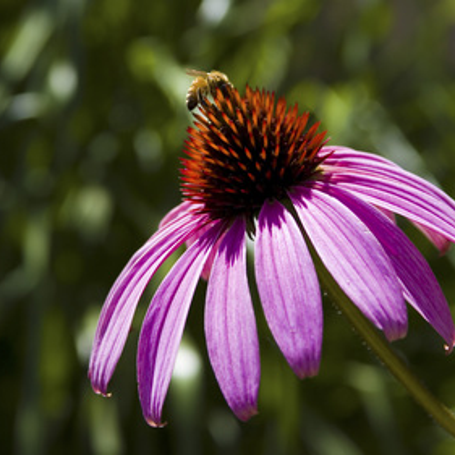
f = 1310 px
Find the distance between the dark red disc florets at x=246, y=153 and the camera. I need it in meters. 0.326 m.
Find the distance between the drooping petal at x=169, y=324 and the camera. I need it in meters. 0.273 m.
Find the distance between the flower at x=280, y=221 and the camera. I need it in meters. 0.287 m.
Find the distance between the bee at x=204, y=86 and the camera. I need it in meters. 0.329 m.
